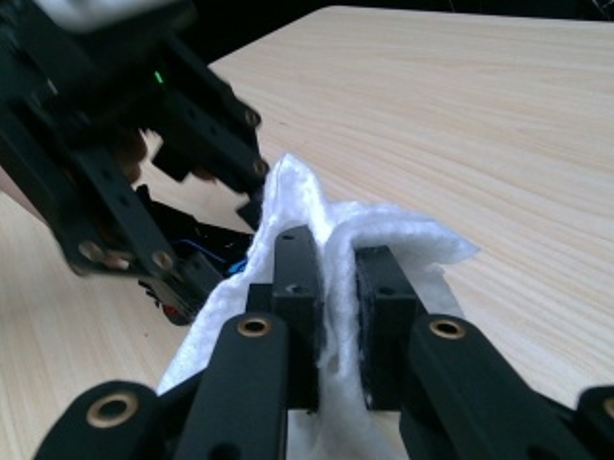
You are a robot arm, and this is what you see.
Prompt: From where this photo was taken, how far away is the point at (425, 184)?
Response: 10.3 inches

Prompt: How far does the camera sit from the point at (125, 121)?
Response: 5.9 inches

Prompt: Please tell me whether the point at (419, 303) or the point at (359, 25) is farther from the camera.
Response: the point at (359, 25)

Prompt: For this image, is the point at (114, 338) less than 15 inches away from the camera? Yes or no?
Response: yes

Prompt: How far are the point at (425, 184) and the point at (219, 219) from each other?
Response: 5.3 inches

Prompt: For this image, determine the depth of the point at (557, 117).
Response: 11.2 inches

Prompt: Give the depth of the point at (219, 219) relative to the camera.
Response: 11.1 inches

